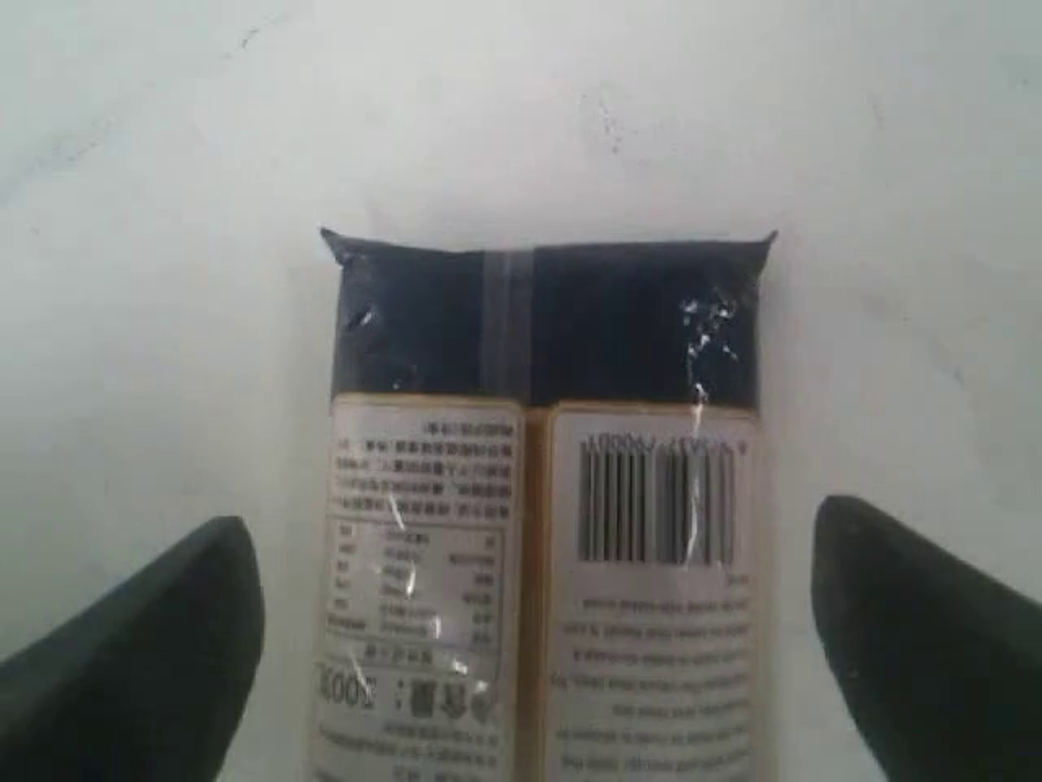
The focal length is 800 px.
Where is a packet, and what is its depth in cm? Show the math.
Position in the image: (541, 606)
Endpoints: (328, 503), (755, 514)
Size in pixels = sqrt((755 - 328)^2 + (514 - 503)^2) = 427 px
Physical size: about 8.1 cm
Distance from the camera = focal length * physical size / size in pixels = 800 * 8.1 / 427 = 15.2 cm
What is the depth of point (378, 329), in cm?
15.3
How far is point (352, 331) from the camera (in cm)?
15.5
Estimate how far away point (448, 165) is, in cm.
18.3
